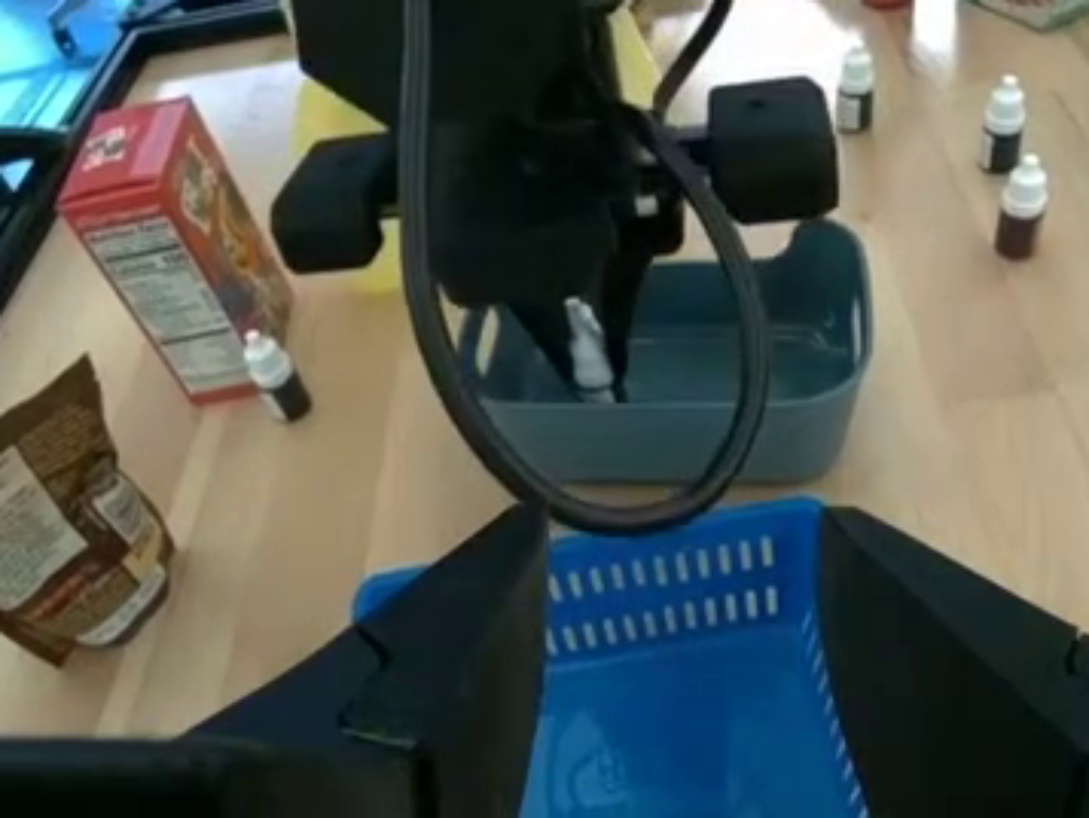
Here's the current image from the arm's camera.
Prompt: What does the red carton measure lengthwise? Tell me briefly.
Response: Somewhere around 13.6 centimeters.

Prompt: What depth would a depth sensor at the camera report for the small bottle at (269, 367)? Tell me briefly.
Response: Looks like 43.2 centimeters.

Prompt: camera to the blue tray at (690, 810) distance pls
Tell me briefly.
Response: Depth: 30.6 centimeters.

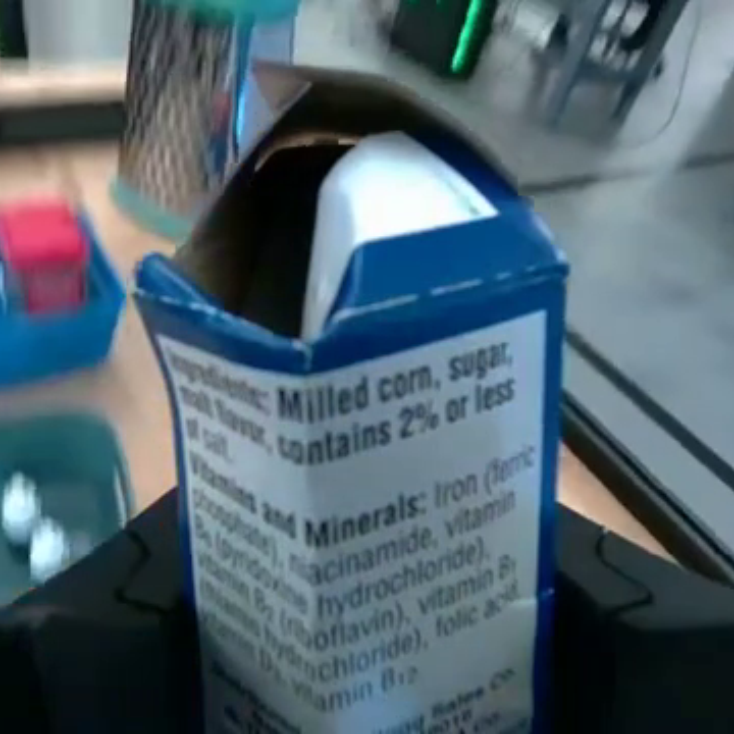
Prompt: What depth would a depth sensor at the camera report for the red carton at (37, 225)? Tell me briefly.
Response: Looks like 39.8 centimeters.

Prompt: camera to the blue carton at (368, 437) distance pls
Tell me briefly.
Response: Depth: 5.0 centimeters.

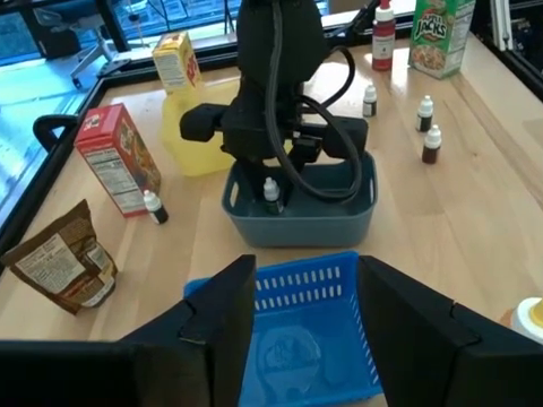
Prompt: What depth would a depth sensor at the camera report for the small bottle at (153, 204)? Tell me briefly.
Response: Looks like 43.2 centimeters.

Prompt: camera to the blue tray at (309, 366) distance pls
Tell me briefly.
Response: Depth: 30.6 centimeters.

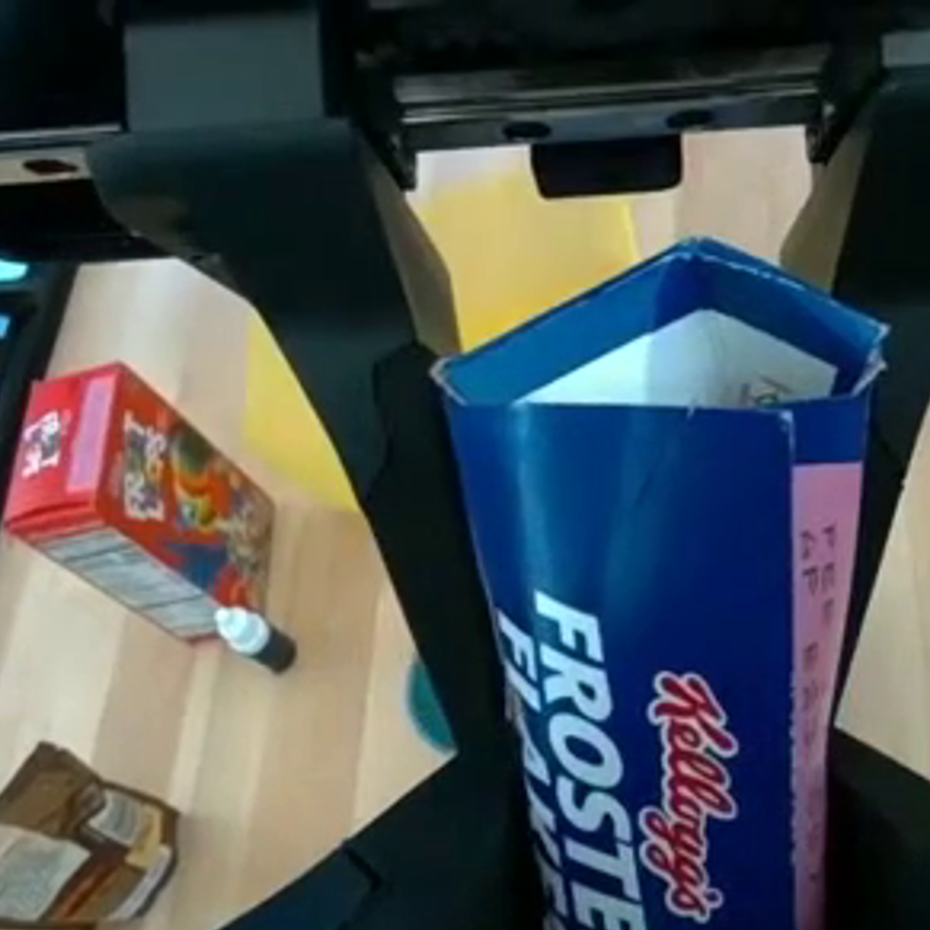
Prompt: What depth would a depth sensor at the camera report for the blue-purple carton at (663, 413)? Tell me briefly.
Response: Looks like 6.5 centimeters.

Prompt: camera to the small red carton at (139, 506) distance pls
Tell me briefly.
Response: Depth: 41.5 centimeters.

